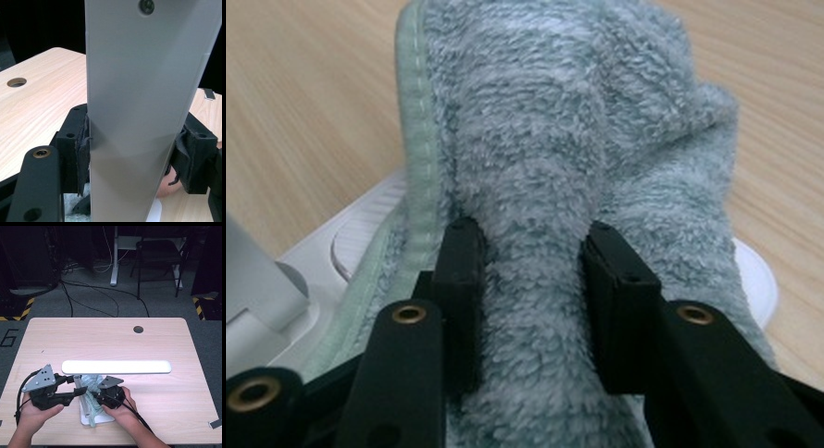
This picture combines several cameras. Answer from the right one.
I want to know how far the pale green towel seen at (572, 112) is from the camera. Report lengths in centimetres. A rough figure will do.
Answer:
10 centimetres
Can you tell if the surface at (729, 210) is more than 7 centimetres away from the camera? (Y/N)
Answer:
Y
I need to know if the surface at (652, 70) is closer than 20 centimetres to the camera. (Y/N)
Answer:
Y
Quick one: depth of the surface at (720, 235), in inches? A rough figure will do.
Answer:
5 inches
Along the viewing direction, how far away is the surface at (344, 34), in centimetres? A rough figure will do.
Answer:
22 centimetres
